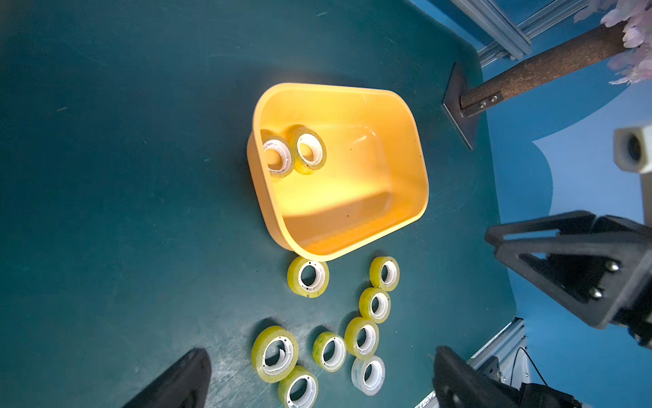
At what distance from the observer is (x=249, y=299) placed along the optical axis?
241mm

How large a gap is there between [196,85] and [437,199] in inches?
17.06

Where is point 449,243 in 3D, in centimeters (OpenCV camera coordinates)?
(26.1, 5.0, 46.7)

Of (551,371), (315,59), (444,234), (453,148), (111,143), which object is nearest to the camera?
(111,143)

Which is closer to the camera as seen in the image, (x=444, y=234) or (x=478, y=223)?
(x=444, y=234)

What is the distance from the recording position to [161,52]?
0.21 meters

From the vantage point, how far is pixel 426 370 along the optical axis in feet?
1.29

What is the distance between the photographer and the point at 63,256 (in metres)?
0.17

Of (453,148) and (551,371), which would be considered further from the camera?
(551,371)

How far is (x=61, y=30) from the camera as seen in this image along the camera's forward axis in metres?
0.18

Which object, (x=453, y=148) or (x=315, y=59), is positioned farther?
(x=453, y=148)

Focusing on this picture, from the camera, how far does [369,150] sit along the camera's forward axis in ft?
1.15

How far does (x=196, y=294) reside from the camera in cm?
21.5

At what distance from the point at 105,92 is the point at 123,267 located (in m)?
0.14

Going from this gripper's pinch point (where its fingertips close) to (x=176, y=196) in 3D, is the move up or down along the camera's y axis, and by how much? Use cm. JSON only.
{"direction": "up", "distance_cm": 6.9}

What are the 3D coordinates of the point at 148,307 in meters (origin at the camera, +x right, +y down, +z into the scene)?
(-0.148, 0.072, 0.195)

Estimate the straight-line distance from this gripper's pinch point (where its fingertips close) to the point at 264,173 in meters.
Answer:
0.14

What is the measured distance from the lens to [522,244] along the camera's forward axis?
0.19m

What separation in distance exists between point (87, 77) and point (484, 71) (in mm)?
832

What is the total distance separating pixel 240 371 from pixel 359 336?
0.519 ft

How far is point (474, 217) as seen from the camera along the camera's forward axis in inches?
21.16

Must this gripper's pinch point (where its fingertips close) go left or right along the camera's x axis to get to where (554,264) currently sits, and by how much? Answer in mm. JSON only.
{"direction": "right", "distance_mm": 182}

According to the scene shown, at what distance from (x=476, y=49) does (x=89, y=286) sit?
2.859 ft

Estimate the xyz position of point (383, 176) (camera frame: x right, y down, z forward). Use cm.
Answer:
(9.9, -6.1, 36.5)

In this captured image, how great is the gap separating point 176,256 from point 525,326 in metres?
0.85

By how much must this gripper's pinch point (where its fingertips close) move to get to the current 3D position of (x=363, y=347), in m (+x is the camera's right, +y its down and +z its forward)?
(0.055, 0.114, 0.212)

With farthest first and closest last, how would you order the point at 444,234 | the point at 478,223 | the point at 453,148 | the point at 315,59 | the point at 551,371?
the point at 551,371 > the point at 478,223 > the point at 453,148 > the point at 444,234 > the point at 315,59
